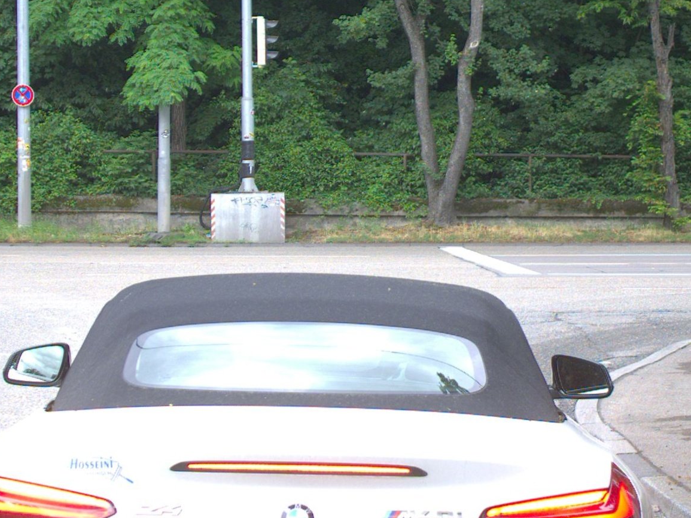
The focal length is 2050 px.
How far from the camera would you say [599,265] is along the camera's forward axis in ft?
106

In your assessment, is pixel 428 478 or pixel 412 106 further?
pixel 412 106

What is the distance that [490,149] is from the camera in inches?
1625

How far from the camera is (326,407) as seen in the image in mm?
4747

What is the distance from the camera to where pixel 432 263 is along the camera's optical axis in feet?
108

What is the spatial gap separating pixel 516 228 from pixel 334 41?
6440mm

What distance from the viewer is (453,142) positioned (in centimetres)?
4062

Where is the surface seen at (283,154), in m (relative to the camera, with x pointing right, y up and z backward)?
(-1.23, 2.08, -41.08)

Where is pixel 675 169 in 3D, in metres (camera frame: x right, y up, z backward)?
(6.62, 1.78, -41.09)

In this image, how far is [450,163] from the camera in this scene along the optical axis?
132 ft

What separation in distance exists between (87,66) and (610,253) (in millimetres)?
13287

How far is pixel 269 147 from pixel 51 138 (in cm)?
456

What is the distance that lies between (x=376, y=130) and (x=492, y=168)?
3499mm

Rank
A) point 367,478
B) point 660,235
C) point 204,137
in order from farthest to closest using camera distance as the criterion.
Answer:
point 204,137, point 660,235, point 367,478

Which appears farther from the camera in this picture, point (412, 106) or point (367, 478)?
point (412, 106)

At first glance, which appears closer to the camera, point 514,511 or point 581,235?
point 514,511

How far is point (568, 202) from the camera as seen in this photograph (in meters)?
40.9

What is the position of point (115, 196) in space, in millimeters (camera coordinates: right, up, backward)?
(-4586, 1240, -40795)

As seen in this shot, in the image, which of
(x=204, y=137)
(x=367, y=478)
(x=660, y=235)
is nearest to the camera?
(x=367, y=478)

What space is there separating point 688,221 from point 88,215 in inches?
465

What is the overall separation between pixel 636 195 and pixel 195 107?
29.9 ft

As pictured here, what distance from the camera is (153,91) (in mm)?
39731

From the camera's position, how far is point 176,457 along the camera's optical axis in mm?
4890
